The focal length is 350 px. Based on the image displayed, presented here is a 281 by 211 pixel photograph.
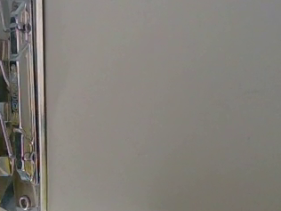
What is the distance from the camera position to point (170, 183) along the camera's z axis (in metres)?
0.103

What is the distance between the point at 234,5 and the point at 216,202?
53mm

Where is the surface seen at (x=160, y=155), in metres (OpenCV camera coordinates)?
(0.006, 0.015, 0.105)

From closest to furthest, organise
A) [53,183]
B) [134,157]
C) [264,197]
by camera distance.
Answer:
[264,197], [134,157], [53,183]

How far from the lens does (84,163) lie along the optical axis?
0.123 metres

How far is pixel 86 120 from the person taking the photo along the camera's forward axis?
0.122 m

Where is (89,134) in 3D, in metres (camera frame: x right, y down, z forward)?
(-0.018, 0.010, 0.121)

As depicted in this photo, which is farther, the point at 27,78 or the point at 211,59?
the point at 27,78

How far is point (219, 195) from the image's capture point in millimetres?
94

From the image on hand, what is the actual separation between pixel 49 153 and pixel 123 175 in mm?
36

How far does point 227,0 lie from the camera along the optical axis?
92 mm

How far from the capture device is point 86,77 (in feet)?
0.397

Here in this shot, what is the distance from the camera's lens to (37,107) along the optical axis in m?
0.134

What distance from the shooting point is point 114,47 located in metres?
0.114

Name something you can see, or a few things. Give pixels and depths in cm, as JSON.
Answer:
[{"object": "clip", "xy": [6, 85], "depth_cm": 14.0}]

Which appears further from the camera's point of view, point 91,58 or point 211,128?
point 91,58

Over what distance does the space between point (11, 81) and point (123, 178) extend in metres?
0.062
